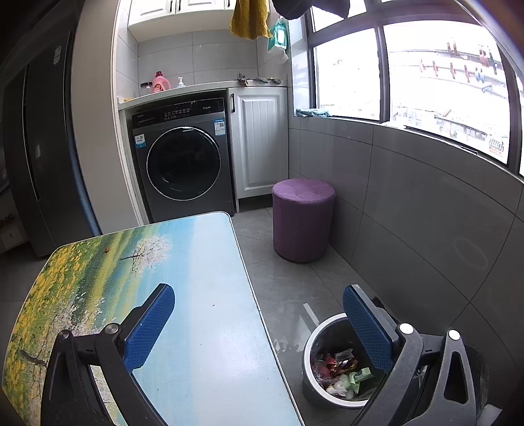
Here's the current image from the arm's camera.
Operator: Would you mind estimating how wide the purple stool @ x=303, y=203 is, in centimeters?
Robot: Just about 27.8 centimeters.
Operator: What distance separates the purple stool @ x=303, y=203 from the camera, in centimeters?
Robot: I'd estimate 82.4 centimeters.
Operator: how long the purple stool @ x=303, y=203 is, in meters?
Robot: 0.429 meters end to end.
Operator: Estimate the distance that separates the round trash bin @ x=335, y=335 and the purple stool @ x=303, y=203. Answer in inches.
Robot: Best guess: 21.1 inches.
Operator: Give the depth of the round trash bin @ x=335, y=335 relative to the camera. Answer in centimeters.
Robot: It's about 45.3 centimeters away.
